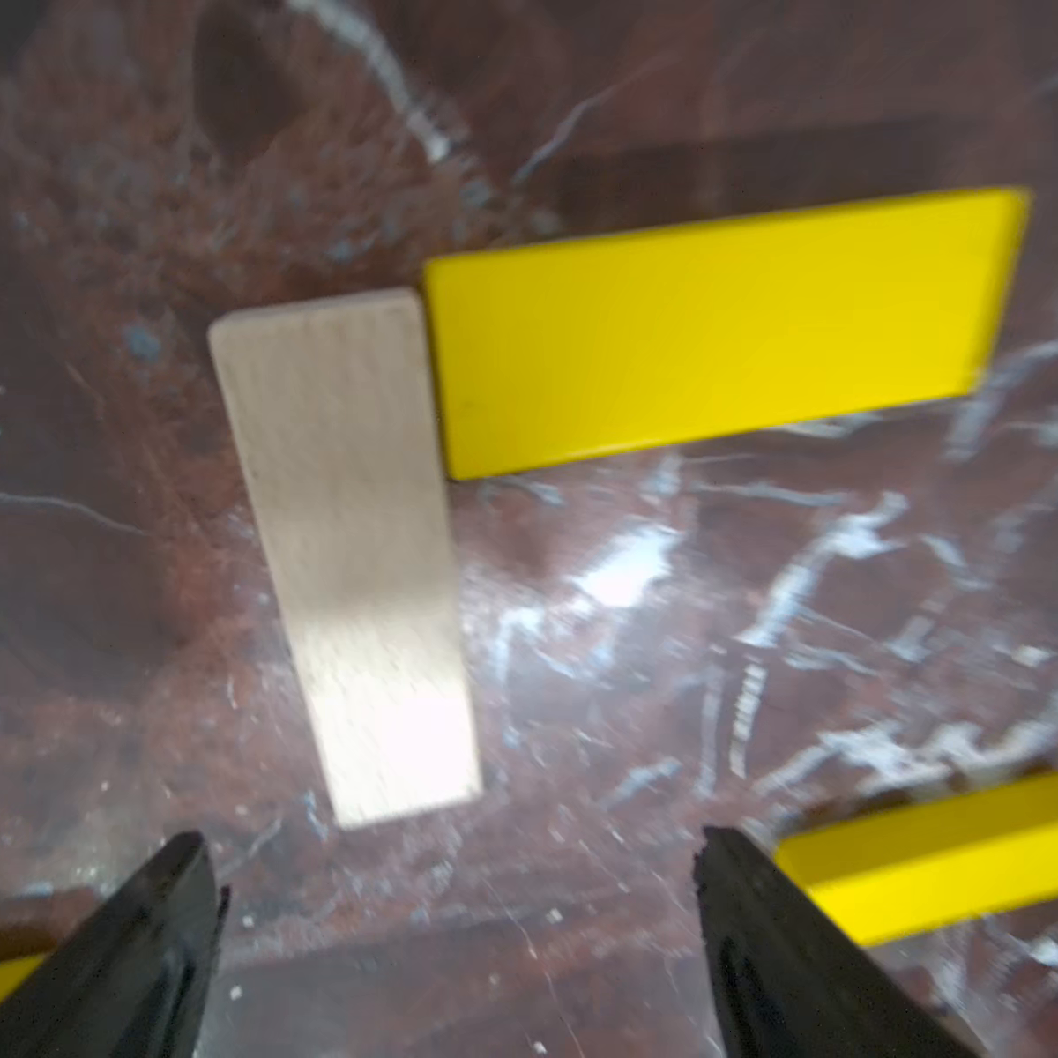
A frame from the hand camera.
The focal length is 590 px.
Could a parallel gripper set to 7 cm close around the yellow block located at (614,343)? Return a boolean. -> True
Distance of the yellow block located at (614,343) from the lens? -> Depth: 8.7 cm.
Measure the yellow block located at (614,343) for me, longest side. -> About 9.1 cm, I think.
